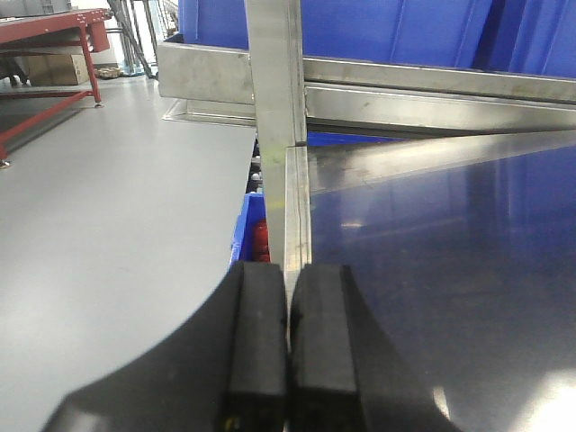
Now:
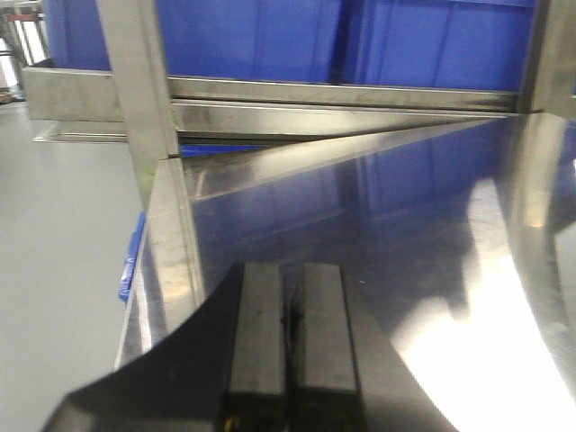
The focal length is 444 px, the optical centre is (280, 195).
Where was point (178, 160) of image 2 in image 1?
[305, 149]
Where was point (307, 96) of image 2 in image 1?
[453, 84]
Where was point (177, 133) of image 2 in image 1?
[306, 119]
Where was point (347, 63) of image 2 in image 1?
[497, 48]
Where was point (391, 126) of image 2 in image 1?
[553, 125]
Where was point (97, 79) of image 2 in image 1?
[230, 57]
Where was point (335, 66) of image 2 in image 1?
[481, 50]
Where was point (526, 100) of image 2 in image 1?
out of view
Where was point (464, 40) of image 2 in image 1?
out of view
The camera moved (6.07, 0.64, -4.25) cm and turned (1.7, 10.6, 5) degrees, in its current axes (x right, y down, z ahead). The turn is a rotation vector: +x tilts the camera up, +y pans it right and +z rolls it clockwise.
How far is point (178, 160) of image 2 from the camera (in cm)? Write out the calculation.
Same point in image 1: (305, 149)
Lens distortion: small
With the camera's turn undone = (305, 149) rotated by (-1.7, -10.6, -5) degrees = (219, 164)
Parallax in x = 219 − 178 = 41 px
Pixels from centre = 219 − 280 = -61 px
Depth = (focal length × move right − pixels from centre × move ahead) / parallax = (444 × 6.07 − (-61) × (-4.25)) / 41 = (2695.08 − 259.25) / 41 = 2435.83 / 41 = 59.4 cm
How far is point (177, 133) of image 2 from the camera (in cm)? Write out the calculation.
Same point in image 1: (306, 119)
Lens distortion: small
With the camera's turn undone = (306, 119) rotated by (-1.7, -10.6, -5) degrees = (217, 134)
Parallax in x = 217 − 177 = 40 px
Pixels from centre = 217 − 280 = -63 px
Depth = (focal length × move right − pixels from centre × move ahead) / parallax = (444 × 6.07 − (-63) × (-4.25)) / 40 = (2695.08 − 267.75) / 40 = 2427.33 / 40 = 60.7 cm
